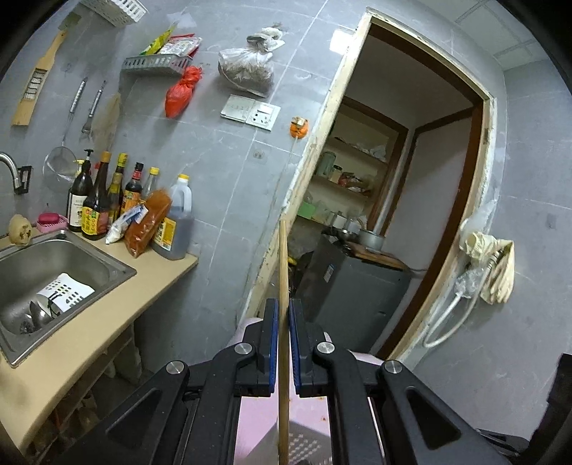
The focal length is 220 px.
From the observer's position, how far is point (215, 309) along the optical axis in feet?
2.488

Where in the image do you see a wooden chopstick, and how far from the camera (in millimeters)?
(283, 286), 135 millimeters

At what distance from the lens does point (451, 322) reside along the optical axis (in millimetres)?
697

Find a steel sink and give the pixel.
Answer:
(47,272)

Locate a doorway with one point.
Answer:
[393, 214]

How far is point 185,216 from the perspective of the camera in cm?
59.0

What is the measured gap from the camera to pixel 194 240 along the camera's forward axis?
2.264ft

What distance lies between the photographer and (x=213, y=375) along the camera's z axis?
0.206 feet

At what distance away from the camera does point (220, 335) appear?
78.9cm

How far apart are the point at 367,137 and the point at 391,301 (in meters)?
1.524

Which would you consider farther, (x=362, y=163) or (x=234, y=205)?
(x=362, y=163)

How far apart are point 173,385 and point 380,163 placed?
214.2cm

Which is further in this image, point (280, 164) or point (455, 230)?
point (455, 230)

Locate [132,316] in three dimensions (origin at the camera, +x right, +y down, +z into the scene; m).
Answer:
(-0.294, 0.129, 0.343)

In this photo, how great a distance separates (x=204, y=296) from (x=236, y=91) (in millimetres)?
706

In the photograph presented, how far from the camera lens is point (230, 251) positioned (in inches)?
27.65

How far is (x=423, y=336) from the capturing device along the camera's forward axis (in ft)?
2.557

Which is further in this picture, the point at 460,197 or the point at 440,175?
the point at 440,175

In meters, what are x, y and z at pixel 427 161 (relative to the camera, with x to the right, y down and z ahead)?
(1.100, -0.671, 1.305)

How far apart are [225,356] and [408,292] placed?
1339 millimetres
